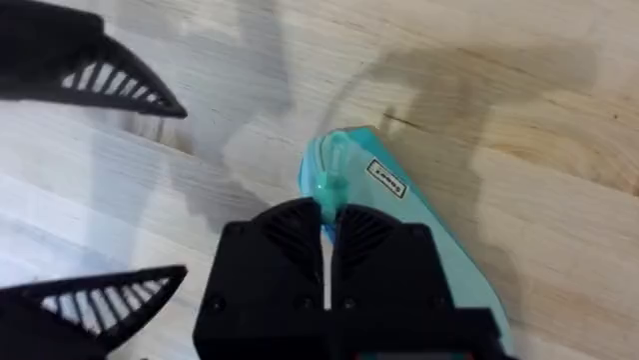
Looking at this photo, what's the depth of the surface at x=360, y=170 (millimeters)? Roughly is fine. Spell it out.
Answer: two hundred twenty-eight millimetres
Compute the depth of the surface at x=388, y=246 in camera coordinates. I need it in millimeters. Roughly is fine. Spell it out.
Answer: one hundred fifty-six millimetres
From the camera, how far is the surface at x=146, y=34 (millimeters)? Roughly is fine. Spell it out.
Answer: three hundred thirty-two millimetres
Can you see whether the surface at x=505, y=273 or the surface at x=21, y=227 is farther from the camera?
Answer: the surface at x=21, y=227
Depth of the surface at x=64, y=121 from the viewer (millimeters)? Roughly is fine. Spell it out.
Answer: three hundred sixty-four millimetres
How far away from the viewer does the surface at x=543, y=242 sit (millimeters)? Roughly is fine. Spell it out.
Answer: two hundred ninety-nine millimetres
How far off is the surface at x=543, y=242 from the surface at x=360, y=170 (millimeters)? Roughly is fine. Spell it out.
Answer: one hundred eighty-two millimetres
